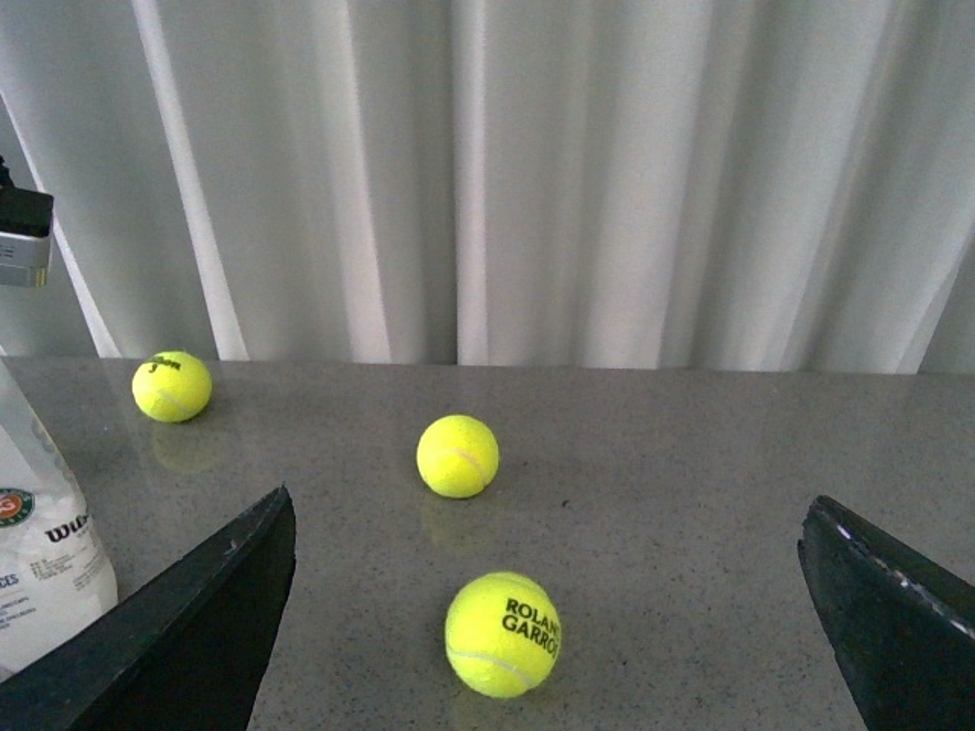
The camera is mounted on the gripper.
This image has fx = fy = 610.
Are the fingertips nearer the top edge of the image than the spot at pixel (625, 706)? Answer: Yes.
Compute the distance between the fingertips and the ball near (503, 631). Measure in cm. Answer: It's 26.1 cm.
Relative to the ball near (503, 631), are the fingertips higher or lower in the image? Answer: In the image, the fingertips appear higher than the ball near (503, 631).
